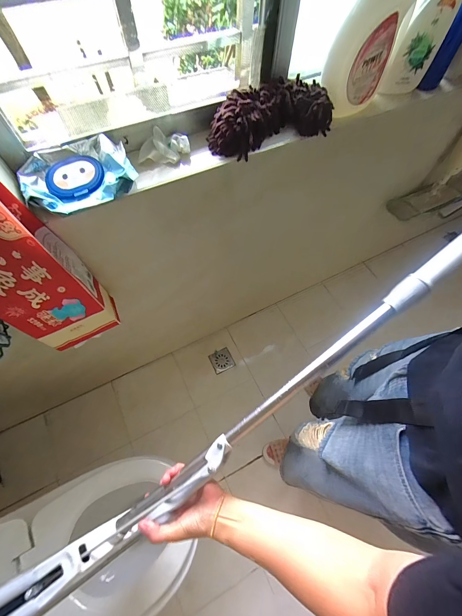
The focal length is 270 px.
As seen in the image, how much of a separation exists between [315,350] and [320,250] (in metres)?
0.54

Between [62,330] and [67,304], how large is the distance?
0.304 feet

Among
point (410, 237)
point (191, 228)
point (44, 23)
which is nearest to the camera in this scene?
point (44, 23)

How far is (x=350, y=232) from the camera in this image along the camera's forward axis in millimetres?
1335

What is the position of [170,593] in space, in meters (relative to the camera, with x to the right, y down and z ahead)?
(-0.159, 0.752, 0.698)

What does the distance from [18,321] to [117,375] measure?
81.5 cm

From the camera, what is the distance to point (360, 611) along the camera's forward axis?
0.801ft

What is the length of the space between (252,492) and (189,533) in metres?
0.87

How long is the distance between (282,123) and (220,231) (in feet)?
1.71

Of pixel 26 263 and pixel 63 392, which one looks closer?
pixel 26 263

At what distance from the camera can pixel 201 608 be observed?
3.162 ft

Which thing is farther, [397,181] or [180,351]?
[180,351]

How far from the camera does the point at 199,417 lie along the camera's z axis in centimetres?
126.0

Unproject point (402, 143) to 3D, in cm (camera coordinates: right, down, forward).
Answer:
(53.8, -51.5, 82.9)

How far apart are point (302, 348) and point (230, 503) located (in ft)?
3.77

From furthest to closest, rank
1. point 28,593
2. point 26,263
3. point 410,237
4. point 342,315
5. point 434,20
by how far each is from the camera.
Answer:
point 410,237 > point 342,315 > point 434,20 > point 26,263 > point 28,593

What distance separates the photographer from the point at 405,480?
351mm

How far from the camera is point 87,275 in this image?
58.5cm

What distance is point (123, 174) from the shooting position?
0.46m

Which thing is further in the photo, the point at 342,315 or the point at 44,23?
the point at 342,315

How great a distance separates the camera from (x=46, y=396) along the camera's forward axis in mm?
1180

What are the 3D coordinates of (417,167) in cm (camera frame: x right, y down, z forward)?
(70.0, -52.5, 99.2)

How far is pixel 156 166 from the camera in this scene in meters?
0.55
